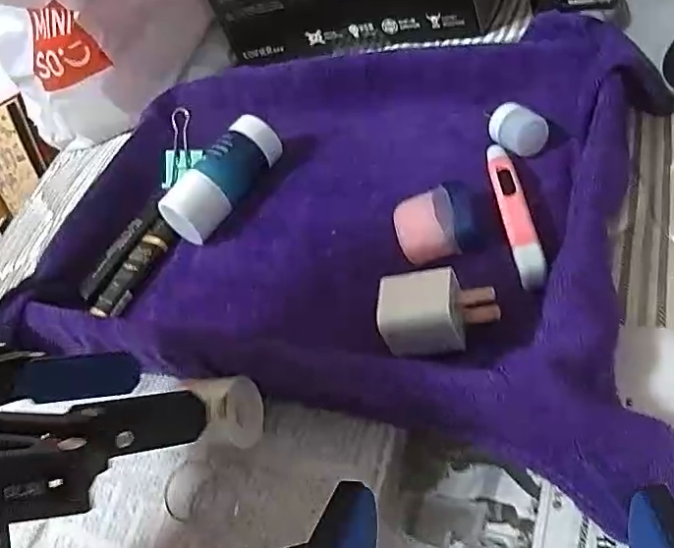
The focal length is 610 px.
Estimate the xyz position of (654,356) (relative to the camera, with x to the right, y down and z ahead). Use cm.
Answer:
(11.6, 3.0, 19.8)

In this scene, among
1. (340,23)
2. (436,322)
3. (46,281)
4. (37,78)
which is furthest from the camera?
(37,78)

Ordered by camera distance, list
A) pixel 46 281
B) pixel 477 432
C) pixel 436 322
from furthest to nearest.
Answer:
pixel 46 281 > pixel 436 322 > pixel 477 432

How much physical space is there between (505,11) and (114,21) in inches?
11.85

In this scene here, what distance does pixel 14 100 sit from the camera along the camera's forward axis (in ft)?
2.630

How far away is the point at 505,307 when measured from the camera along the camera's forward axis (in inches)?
9.35

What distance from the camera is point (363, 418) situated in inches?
9.36

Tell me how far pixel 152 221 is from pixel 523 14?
0.298 meters

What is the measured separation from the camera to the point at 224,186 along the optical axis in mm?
340

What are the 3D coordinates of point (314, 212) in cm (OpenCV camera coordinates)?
(-1.3, -3.3, 32.9)

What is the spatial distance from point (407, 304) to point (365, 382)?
1.39 inches

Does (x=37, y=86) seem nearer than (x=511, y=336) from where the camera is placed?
No

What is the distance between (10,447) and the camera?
0.147 meters

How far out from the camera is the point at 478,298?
0.223 metres

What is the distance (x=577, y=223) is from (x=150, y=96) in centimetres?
40.4

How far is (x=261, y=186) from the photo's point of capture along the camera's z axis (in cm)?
36.7

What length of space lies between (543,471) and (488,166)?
0.493 ft

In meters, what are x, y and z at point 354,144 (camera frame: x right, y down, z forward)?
(0.008, -0.077, 0.356)

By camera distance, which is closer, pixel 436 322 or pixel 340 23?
pixel 436 322

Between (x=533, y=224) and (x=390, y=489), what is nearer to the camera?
(x=390, y=489)

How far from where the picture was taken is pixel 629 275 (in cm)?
22.9

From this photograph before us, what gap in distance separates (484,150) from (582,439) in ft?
0.603

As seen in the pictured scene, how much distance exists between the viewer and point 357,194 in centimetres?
32.4
